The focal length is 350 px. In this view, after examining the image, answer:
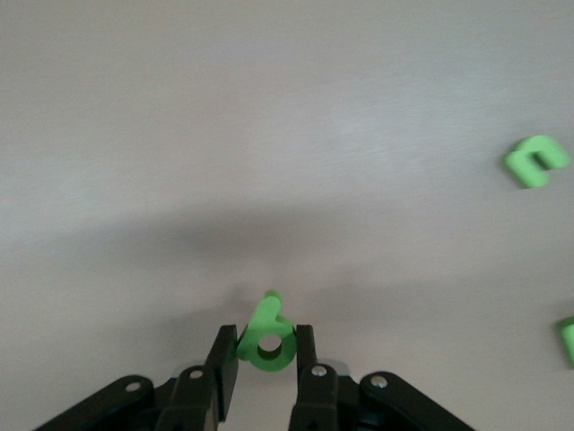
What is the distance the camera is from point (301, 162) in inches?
7.87

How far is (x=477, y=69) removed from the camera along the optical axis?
190 millimetres

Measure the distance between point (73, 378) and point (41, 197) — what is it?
116 mm

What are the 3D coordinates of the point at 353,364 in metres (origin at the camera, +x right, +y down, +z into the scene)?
(0.039, 0.089, 0.209)

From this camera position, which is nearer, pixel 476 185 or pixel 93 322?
pixel 476 185

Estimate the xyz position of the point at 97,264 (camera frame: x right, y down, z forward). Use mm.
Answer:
(-118, 29, 213)

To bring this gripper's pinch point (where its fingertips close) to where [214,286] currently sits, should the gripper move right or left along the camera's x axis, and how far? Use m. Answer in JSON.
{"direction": "left", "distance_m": 0.034}

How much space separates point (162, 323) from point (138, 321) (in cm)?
1.6

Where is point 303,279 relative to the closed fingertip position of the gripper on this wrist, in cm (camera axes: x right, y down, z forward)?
(2.0, -2.3, 4.2)

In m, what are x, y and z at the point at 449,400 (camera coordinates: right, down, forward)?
(0.097, 0.111, 0.208)

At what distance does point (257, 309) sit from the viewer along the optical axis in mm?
159

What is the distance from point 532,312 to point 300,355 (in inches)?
6.05

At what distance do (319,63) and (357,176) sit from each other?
67 mm

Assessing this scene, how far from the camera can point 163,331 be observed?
0.703 feet

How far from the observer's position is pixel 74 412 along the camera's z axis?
3.81 inches

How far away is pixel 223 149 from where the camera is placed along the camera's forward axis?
7.94 inches

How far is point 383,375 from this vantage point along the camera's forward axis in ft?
0.360

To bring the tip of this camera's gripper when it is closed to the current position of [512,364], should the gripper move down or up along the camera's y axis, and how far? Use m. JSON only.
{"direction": "down", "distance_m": 0.027}

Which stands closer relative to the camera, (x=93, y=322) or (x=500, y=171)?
(x=500, y=171)

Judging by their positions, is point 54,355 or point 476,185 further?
point 54,355

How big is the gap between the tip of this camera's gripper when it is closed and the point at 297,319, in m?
0.047

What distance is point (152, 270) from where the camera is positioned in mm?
211

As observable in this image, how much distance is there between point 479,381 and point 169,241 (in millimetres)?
204

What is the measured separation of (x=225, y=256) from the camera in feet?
0.680

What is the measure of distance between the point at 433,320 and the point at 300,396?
13.1cm
